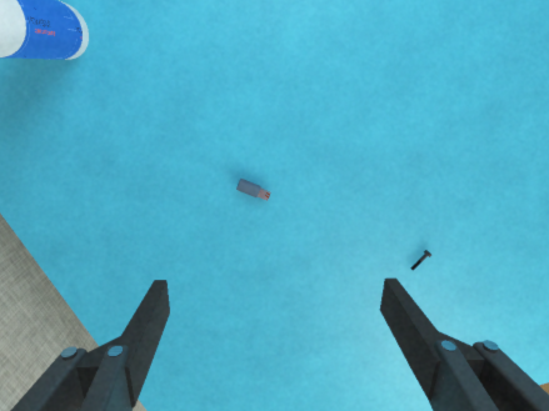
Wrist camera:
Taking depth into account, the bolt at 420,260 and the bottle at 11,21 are 542 millimeters apart.
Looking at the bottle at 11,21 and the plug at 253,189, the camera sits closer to the bottle.
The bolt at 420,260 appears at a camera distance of 506 millimeters.
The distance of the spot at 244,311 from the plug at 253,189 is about 214 millimeters.
